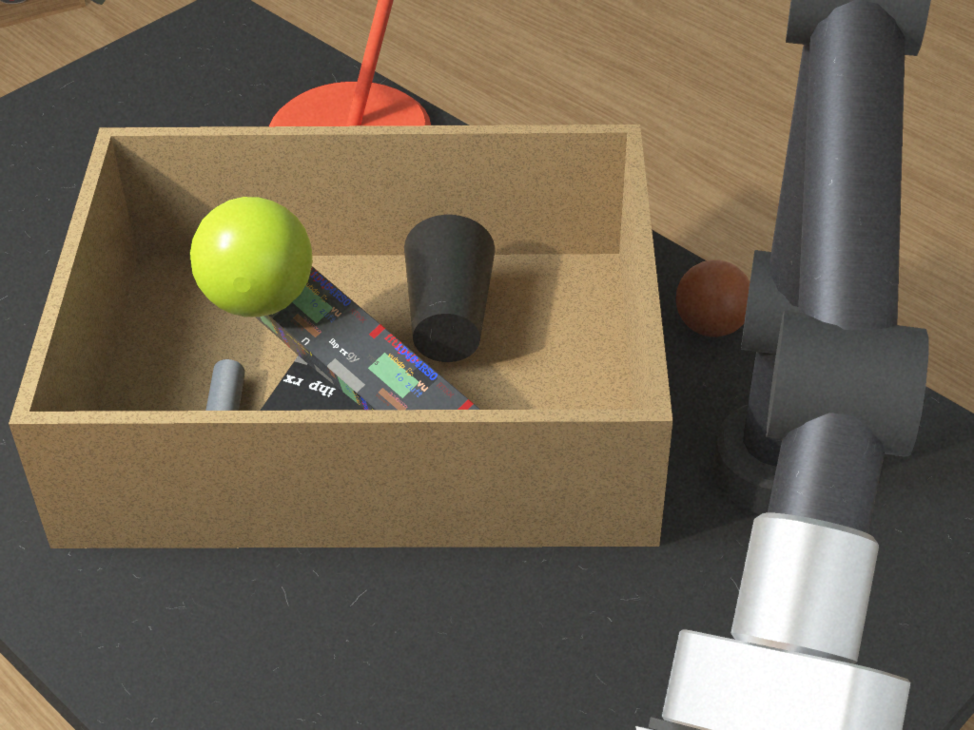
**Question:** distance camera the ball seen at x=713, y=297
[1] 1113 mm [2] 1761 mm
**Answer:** [1]

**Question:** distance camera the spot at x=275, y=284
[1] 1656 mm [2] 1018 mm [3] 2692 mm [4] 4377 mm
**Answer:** [2]

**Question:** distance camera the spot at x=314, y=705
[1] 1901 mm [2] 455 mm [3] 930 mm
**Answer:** [3]

